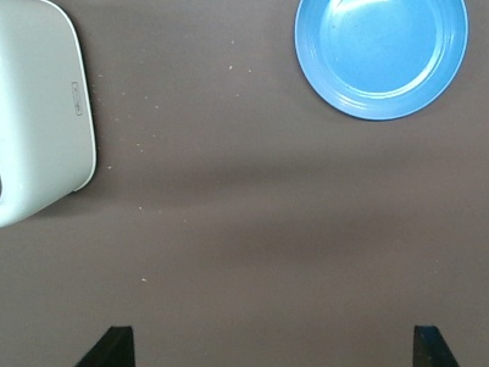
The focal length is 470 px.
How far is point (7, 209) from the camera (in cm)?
43.8
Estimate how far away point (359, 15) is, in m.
0.553
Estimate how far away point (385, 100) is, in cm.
57.3
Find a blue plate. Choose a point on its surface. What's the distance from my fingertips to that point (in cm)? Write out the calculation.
Where the fingertips would meet: at (275, 333), depth ≈ 16.4 cm
Blue plate: at (382, 29), depth ≈ 55.7 cm
Ahead = object depth - fingertip depth = 55.7 - 16.4 = 39.3 cm
Right of the fingertips ≈ 10.1 cm
Down from the fingertips ≈ -21.0 cm
Distance = √(ahead² + right² + down²) = √(39.3² + 10.1² + (-21.0)²) = 45.7 cm
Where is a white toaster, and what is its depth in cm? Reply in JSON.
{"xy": [34, 101], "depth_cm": 44.9}
